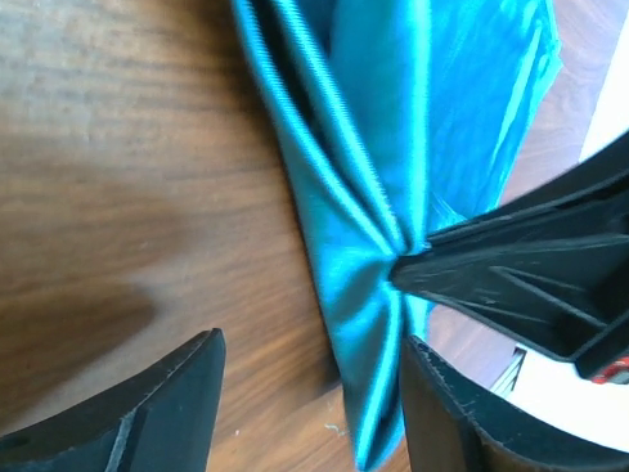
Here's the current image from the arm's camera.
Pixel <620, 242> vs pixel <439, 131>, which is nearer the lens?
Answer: Pixel <620, 242>.
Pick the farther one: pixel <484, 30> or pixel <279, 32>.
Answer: Pixel <484, 30>.
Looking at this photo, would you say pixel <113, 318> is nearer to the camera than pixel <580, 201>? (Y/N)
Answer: Y.
